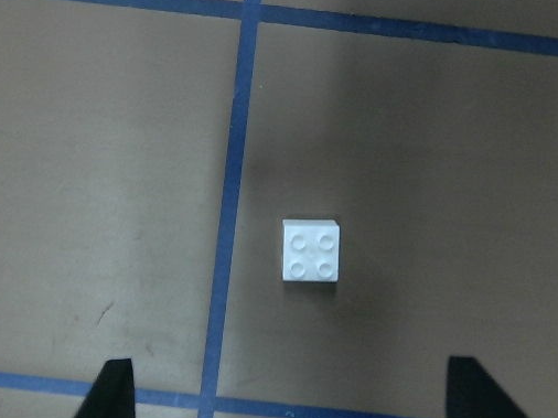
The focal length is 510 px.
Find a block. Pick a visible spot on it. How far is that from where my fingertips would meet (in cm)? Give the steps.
Where the fingertips would meet: at (292, 363), depth ≈ 16.0 cm
Block: at (310, 240), depth ≈ 29.7 cm
Ahead = object depth − fingertip depth = 29.7 − 16.0 = 13.7 cm
Right of the fingertips ≈ 2.1 cm
Down from the fingertips ≈ -2.2 cm
Total distance = √(ahead² + right² + down²) = √(13.7² + 2.1² + (-2.2)²) = 14.0 cm
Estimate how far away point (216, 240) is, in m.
0.316
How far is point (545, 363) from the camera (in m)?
0.320
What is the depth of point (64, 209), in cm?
31.4
